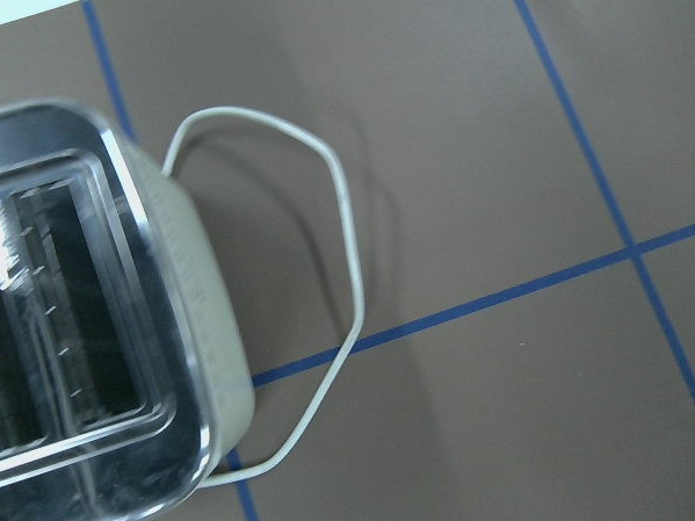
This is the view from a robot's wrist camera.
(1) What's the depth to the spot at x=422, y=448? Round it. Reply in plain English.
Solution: The depth at the spot at x=422, y=448 is 46 cm.
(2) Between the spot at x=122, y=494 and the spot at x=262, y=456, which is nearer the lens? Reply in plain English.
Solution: Depth-wise, of the spot at x=262, y=456 and the spot at x=122, y=494, the nearer is the spot at x=122, y=494.
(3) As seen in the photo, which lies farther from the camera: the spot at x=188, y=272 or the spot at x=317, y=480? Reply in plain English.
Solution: Between the spot at x=188, y=272 and the spot at x=317, y=480, the one lying at greater depth is the spot at x=317, y=480.
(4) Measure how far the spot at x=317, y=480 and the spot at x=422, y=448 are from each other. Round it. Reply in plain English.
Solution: Taking depth into account, the spot at x=317, y=480 and the spot at x=422, y=448 are 9 cm apart.
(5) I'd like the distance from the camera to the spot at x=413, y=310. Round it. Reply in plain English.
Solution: Along the camera's viewing axis, the spot at x=413, y=310 is 48 cm out.
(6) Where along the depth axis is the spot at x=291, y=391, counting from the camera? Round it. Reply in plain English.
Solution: The z-distance from the camera to the spot at x=291, y=391 is 46 cm.
